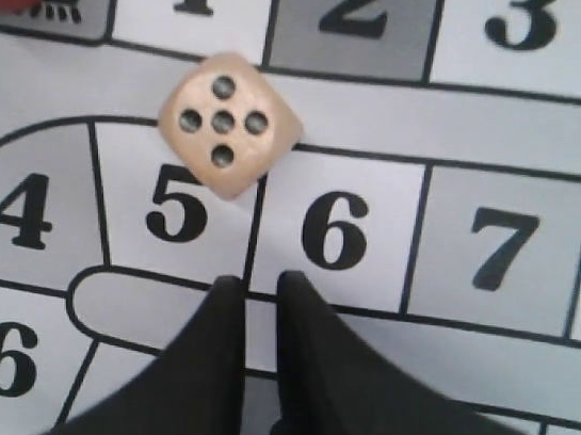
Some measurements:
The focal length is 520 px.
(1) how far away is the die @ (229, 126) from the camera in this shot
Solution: About 12.8 cm
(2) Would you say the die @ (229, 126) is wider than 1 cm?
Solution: Yes
